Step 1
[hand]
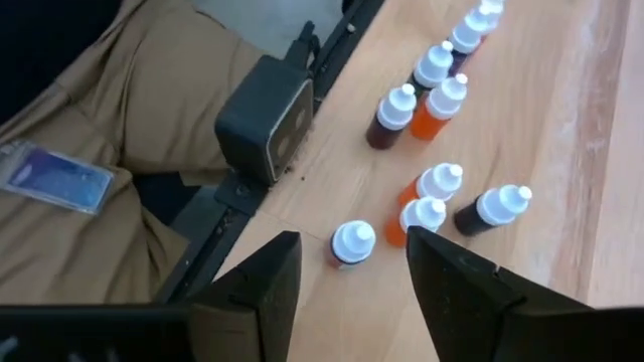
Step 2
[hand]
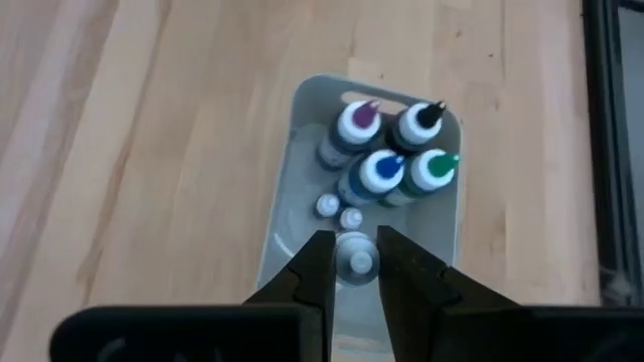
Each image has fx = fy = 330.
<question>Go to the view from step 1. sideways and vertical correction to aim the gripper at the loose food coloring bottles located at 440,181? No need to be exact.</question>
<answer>0.04 meters right / 0.00 meters up.</answer>
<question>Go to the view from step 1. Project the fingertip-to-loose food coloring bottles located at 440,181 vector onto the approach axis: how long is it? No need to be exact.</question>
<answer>0.04 meters.</answer>
